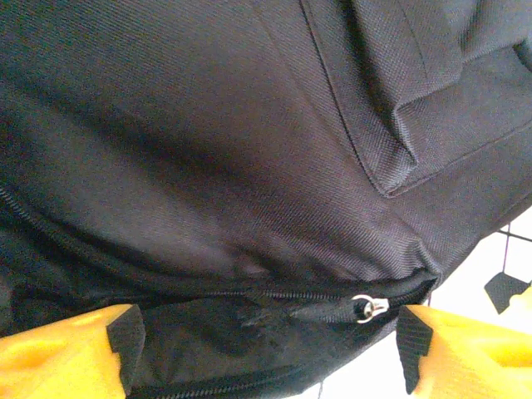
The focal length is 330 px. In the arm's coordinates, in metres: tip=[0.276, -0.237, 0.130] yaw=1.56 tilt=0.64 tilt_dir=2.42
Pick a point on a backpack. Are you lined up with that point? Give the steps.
Backpack: at (347, 140)
Where the gripper would land, going straight down: (231, 294)
Offset right in the image ≈ 0.060 m
Offset up in the image ≈ 0.063 m
Image right, in the arm's axes = (cos(yaw), sin(yaw)) = (cos(1.56), sin(1.56)) = (0.011, 1.000)
Image up, in the arm's axes = (-sin(yaw), cos(yaw)) = (-1.000, 0.011)
Move = offset right × image right + offset up × image up = 0.060 × (0.011, 1.000) + 0.063 × (-1.000, 0.011) = (-0.062, 0.061) m
Goal = tip + move = (0.276, -0.237) + (-0.062, 0.061) = (0.214, -0.176) m
Distance to move = √((-0.062)² + 0.061²) = 0.087 m
Lined up (within 0.02 m)? 0.087 ≥ 0.02, so no
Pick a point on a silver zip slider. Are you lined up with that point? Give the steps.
Silver zip slider: at (376, 307)
Where the gripper would land, going straight down: (231, 294)
Offset right in the image ≈ 0.076 m
Offset up in the image ≈ -0.017 m
Image right, in the arm's axes = (cos(yaw), sin(yaw)) = (cos(1.56), sin(1.56)) = (0.011, 1.000)
Image up, in the arm's axes = (-sin(yaw), cos(yaw)) = (-1.000, 0.011)
Move = offset right × image right + offset up × image up = 0.076 × (0.011, 1.000) + (-0.017) × (-1.000, 0.011) = (0.018, 0.076) m
Goal = tip + move = (0.276, -0.237) + (0.018, 0.076) = (0.294, -0.161) m
Distance to move = √(0.018² + 0.076²) = 0.078 m
Lined up (within 0.02 m)? 0.078 ≥ 0.02, so no
